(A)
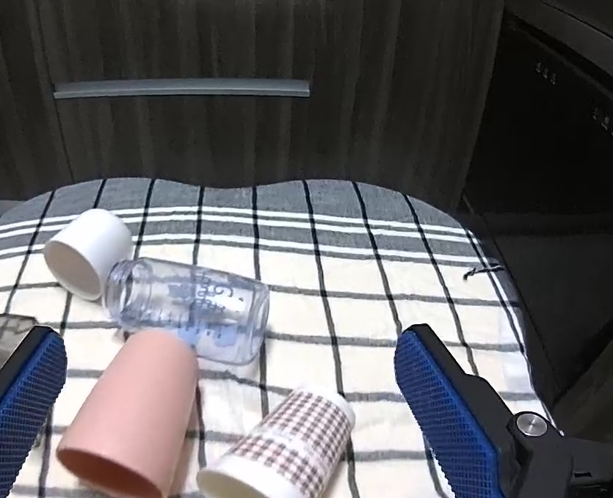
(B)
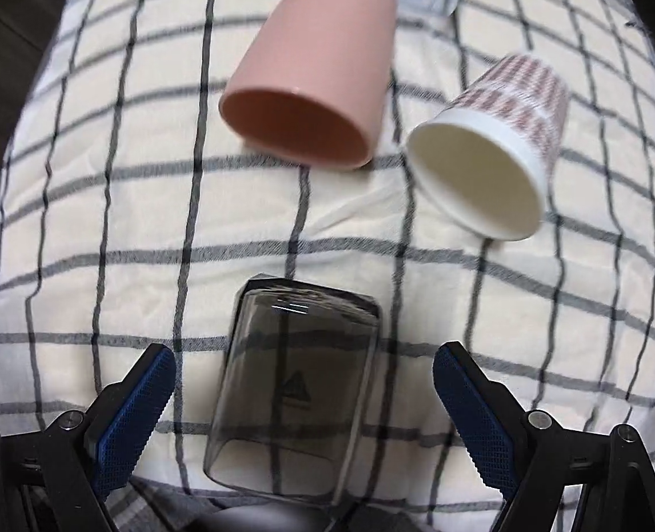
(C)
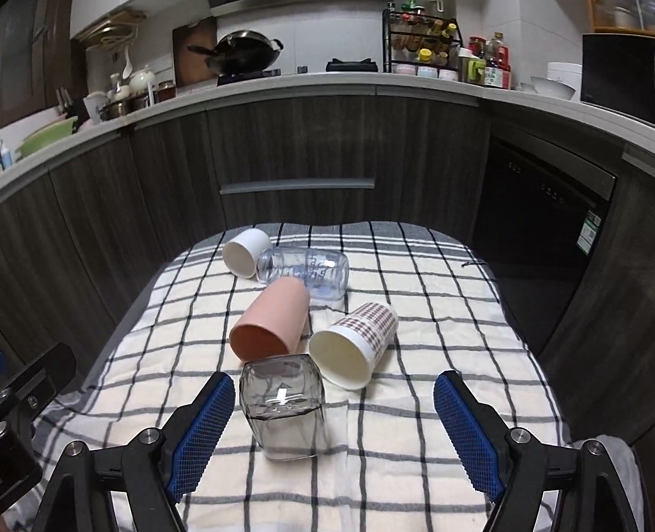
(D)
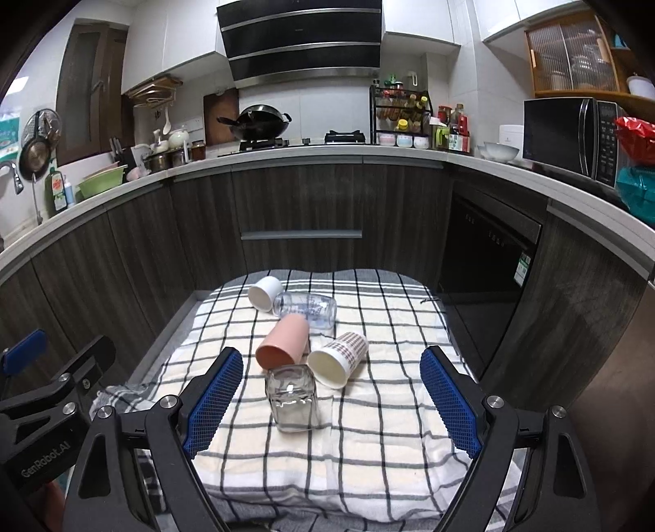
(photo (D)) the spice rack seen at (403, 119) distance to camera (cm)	121.7
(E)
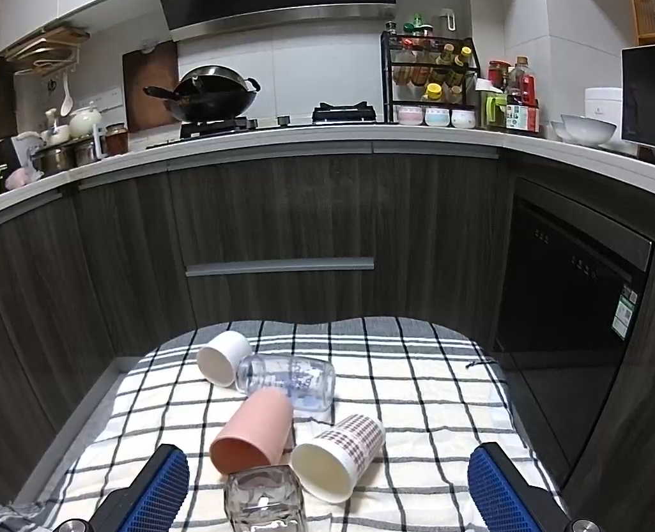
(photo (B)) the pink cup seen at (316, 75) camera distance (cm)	12.1
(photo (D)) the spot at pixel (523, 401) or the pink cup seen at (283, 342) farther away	spot at pixel (523, 401)
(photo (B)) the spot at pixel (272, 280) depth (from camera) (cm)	18.9
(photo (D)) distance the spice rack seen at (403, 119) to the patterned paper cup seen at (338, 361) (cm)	143.0
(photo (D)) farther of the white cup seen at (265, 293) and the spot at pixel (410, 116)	spot at pixel (410, 116)
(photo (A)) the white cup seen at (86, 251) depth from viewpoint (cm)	35.2
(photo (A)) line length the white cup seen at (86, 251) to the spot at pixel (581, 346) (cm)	71.2
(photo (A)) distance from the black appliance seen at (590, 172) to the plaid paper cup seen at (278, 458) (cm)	63.2
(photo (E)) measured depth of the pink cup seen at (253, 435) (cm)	36.9
